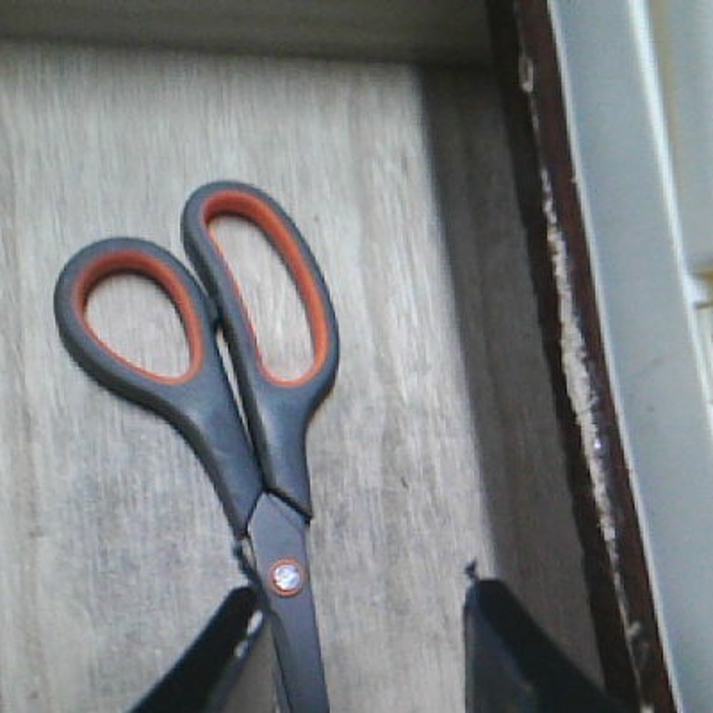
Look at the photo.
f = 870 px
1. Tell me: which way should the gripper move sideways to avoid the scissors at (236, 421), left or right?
Right.
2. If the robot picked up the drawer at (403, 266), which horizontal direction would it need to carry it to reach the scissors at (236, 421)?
Left.
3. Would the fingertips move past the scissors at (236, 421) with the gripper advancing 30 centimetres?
Yep.
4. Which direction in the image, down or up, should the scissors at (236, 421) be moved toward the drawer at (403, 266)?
Up.
